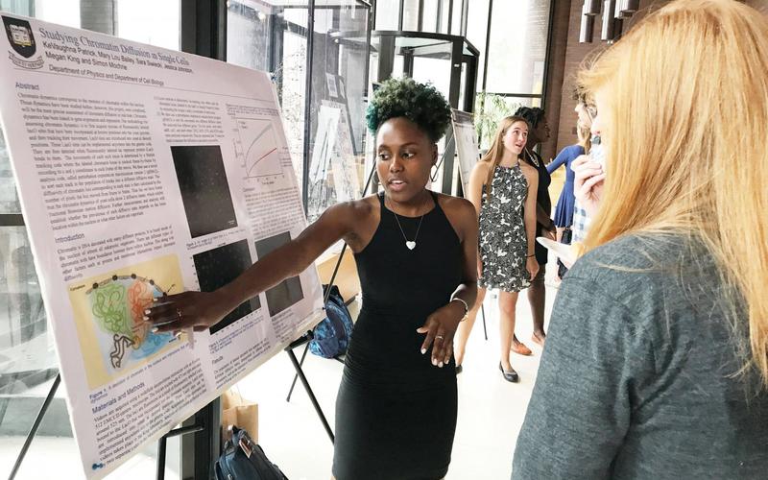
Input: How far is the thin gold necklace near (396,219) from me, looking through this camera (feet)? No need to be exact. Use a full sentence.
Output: The distance between the lens and the thin gold necklace near (396,219) is 8 feet.
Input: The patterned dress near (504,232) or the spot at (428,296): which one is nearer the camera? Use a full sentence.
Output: Between the patterned dress near (504,232) and the spot at (428,296), the one closer to the camera is the spot at (428,296).
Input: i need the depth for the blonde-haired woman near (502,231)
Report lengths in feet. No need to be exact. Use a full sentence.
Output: The range from the camera to the blonde-haired woman near (502,231) is 14 feet.
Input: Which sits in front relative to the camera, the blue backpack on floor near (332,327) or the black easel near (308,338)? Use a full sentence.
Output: Of the black easel near (308,338) and the blue backpack on floor near (332,327), the one nearer the lens is the black easel.
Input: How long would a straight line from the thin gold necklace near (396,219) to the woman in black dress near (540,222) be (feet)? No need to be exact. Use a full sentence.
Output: The thin gold necklace near (396,219) and the woman in black dress near (540,222) sit about 7 feet from each other.
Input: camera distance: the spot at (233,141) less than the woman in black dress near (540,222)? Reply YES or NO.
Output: YES
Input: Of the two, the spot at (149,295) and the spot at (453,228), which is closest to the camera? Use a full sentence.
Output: When the spot at (149,295) and the spot at (453,228) are compared by distance to the camera, the closer is the spot at (149,295).
